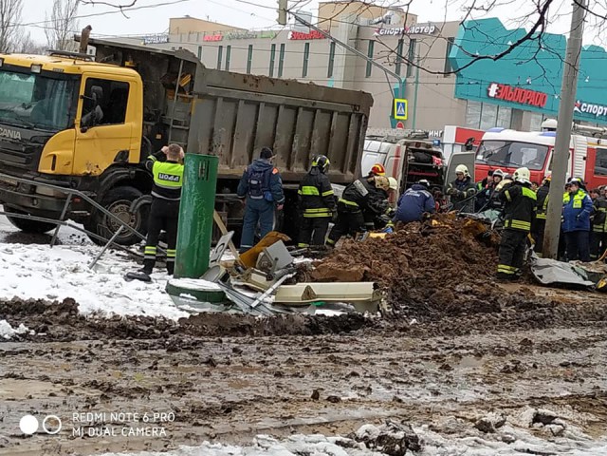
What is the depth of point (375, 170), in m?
14.47
